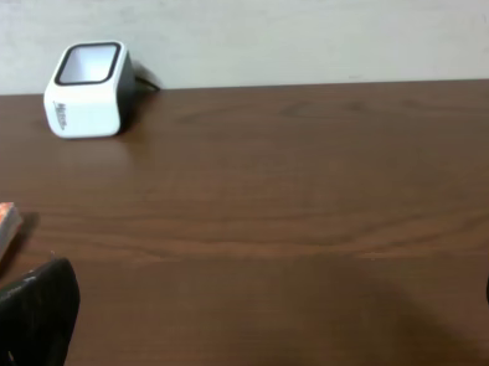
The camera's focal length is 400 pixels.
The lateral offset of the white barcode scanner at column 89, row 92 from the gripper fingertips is 8.7 inches to the left.
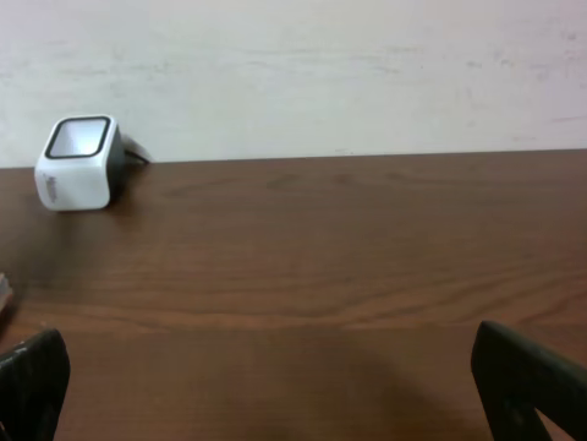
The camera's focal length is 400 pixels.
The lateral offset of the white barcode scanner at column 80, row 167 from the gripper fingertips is 8.7 inches to the left.
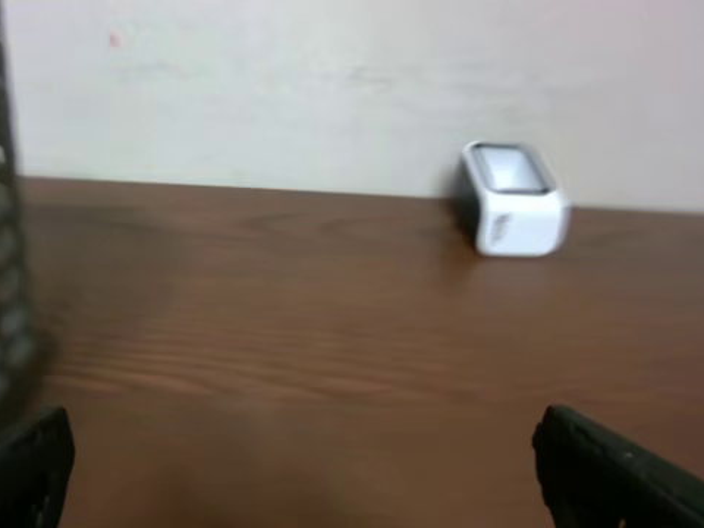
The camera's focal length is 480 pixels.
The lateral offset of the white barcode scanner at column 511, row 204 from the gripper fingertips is 8.3 inches to the right.
